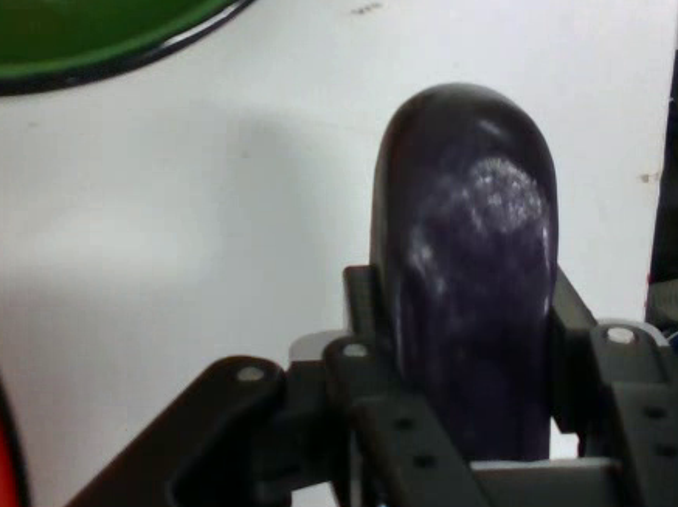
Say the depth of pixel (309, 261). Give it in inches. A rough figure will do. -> 11 inches
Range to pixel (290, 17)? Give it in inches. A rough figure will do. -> 11 inches
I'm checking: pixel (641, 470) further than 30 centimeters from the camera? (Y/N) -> N
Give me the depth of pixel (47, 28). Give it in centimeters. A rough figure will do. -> 25 centimeters
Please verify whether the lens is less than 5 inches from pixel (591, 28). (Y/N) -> N
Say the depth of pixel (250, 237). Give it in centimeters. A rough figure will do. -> 27 centimeters
